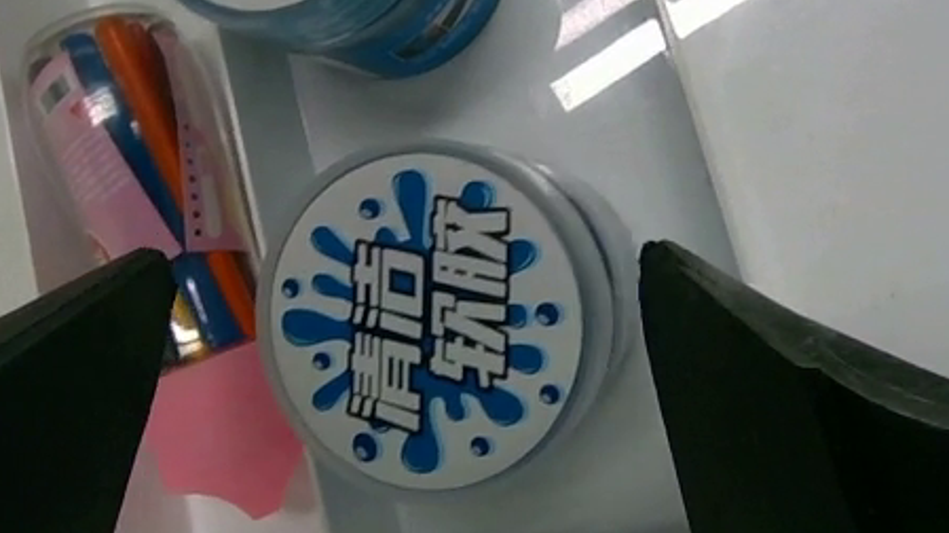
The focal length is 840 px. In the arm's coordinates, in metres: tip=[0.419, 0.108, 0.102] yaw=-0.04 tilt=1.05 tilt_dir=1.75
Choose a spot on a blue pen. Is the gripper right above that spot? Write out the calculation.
Blue pen: pixel (94, 72)
Going straight down, the gripper lands at: (410, 262)
Error right in the picture ≈ -0.095 m
Error up in the picture ≈ 0.048 m
Picture right, in the arm's axes = (cos(yaw), sin(yaw)) = (cos(-0.04), sin(-0.04)) = (0.999, -0.040)
Picture up, in the arm's axes = (-sin(yaw), cos(yaw)) = (0.040, 0.999)
Move = error right × picture right + error up × picture up = -0.095 × (0.999, -0.040) + 0.048 × (0.040, 0.999) = (-0.093, 0.052) m
Target = tip + move = (0.419, 0.108) + (-0.093, 0.052) = (0.326, 0.160) m
Length of the move = √((-0.093)² + 0.052²) = 0.107 m
Lined up (within 0.02 m)? 0.107 ≥ 0.02, so no
